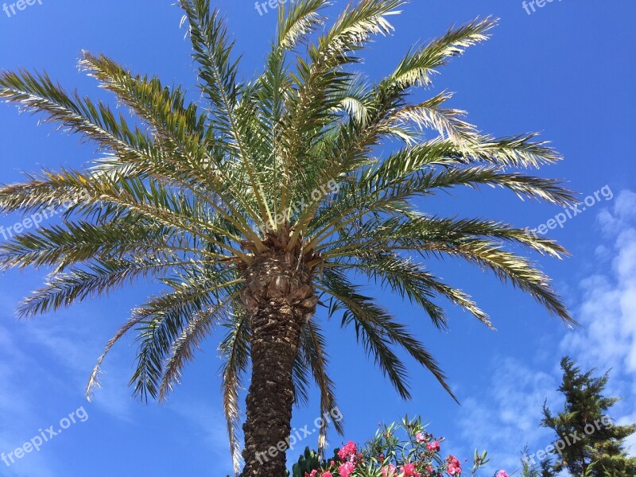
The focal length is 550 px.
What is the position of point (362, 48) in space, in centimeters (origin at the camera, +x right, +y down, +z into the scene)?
(58, -244, 705)

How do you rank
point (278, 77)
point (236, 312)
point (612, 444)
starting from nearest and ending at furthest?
1. point (278, 77)
2. point (236, 312)
3. point (612, 444)

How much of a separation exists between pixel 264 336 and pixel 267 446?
1529mm

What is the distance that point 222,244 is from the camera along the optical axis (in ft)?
28.7

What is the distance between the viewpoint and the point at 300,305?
27.2ft

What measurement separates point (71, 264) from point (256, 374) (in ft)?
10.9

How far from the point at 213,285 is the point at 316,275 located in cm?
191

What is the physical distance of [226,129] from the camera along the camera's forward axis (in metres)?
8.41

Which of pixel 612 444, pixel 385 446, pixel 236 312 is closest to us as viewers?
pixel 385 446

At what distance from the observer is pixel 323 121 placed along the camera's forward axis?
307 inches

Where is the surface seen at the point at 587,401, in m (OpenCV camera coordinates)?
(8.04, 4.88, 16.42)

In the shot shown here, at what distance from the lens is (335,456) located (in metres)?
8.08

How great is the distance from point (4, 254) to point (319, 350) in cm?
569

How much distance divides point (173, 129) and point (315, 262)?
304 centimetres

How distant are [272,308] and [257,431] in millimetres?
1740

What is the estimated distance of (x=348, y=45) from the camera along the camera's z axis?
6988 mm

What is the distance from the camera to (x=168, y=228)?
28.1ft

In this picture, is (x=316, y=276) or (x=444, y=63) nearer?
(x=444, y=63)

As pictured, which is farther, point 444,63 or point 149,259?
point 149,259

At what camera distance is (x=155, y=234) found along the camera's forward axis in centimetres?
842

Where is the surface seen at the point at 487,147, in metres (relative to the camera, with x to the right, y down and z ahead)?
(2.39, -1.28, 7.74)

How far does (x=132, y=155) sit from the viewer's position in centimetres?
763

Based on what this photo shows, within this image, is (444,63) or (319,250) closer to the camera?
(444,63)
